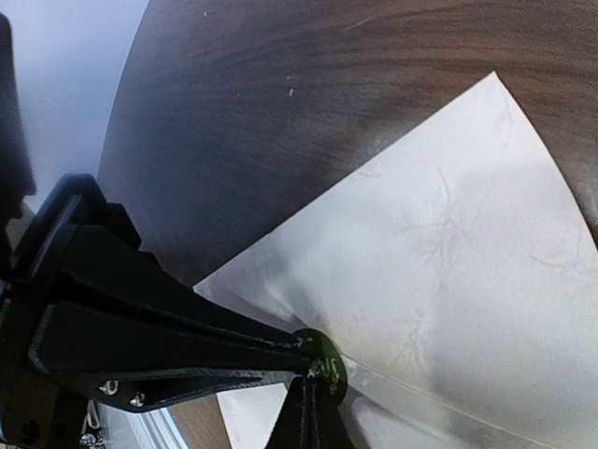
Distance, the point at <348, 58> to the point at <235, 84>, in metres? Roughly 0.07 metres.
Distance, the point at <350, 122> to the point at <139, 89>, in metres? Roughly 0.32 metres.
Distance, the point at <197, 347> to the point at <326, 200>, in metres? Roughly 0.06 metres.
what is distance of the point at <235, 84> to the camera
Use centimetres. Roughly 15 centimetres.
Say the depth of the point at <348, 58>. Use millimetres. Roughly 98 millimetres.
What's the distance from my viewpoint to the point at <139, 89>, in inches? Roughly 12 inches.
